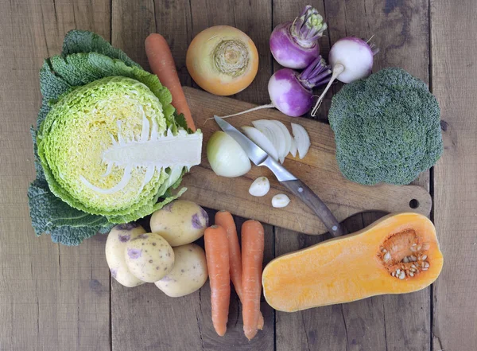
What is the length of the long orange carrot at (x=234, y=254) at its widest or tallest, whichever is longer? Round it. Tell me briefly.
I make the long orange carrot at (x=234, y=254) about 16 cm.
What is the length of the butternut squash half at its widest or tallest, whichever is longer? Round it. Tell me briefly.
I make the butternut squash half about 23 cm.
What is the length of the kitchen knife at its widest or tallest, whichever is longer? Round it. Tell me briefly.
I make the kitchen knife about 22 cm.
